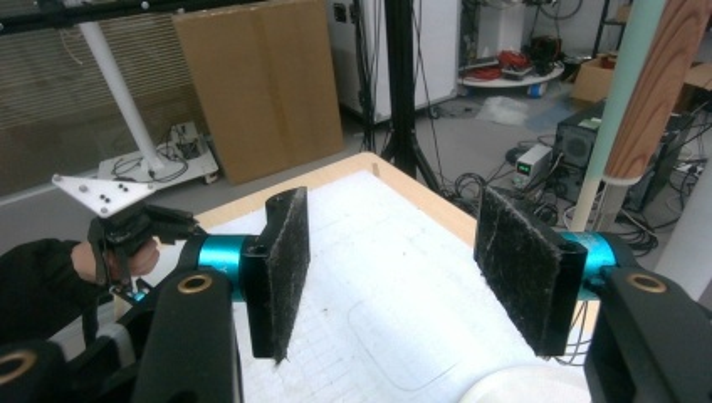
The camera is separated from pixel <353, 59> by 7.4 ft.
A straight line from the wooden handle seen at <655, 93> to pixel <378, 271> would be 1.4 ft long.
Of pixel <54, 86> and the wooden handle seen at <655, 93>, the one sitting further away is pixel <54, 86>.
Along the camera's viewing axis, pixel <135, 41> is 7.0 ft out.
